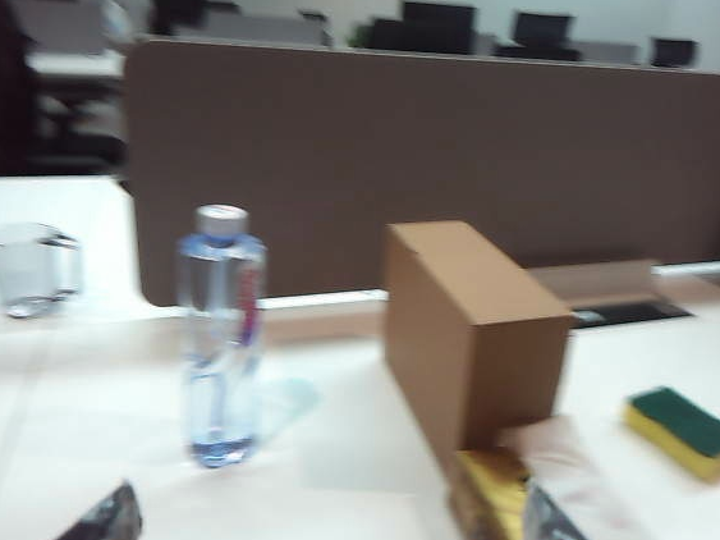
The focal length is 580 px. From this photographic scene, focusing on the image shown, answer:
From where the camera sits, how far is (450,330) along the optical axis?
0.486m

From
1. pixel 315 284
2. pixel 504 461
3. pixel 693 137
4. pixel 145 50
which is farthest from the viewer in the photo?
pixel 693 137

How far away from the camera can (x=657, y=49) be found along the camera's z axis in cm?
336.8

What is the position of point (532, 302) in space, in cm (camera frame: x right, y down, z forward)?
(14.3, 2.7, 47.4)

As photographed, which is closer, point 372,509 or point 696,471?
point 372,509

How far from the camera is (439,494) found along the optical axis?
50.9 centimetres

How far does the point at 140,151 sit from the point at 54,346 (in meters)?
0.251

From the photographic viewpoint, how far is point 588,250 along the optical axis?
0.918m

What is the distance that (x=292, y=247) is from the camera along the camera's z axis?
0.772 m

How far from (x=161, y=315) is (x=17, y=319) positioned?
170 millimetres

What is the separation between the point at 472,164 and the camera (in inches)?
31.20

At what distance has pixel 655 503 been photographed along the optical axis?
512 mm

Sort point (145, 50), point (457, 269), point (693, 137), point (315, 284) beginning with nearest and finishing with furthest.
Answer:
point (457, 269) < point (145, 50) < point (315, 284) < point (693, 137)

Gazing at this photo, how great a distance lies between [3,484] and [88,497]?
7.5 centimetres

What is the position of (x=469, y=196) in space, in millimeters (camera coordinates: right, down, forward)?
(155, -104, 813)

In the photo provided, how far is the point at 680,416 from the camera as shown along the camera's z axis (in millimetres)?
587

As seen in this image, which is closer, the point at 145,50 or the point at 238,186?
the point at 145,50

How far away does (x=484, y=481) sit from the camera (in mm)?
446

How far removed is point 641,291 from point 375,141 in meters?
0.523

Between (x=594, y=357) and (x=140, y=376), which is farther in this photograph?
(x=594, y=357)

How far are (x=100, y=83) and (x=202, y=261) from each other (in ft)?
10.773

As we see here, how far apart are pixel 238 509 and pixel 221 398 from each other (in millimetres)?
92

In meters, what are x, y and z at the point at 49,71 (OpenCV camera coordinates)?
(-1.666, -1.068, 3.217)
